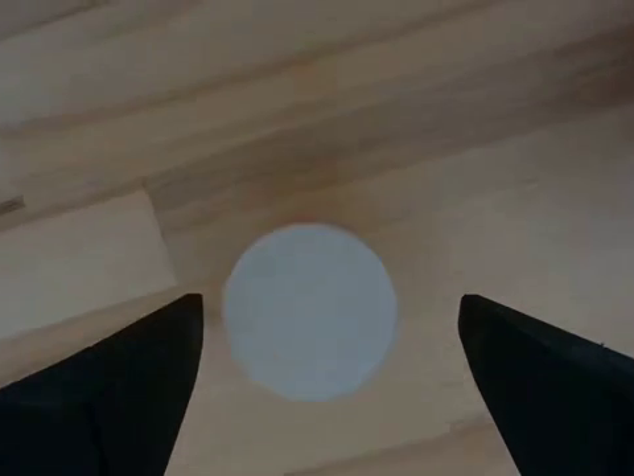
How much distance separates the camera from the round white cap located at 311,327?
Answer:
0.107m from the camera.
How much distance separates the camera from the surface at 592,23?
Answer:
0.165m from the camera.
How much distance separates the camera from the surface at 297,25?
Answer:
0.163m from the camera.
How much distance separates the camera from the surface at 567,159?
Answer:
0.172m from the camera.
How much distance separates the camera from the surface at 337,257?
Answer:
0.106m from the camera.
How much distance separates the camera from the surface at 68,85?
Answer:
0.164m from the camera.
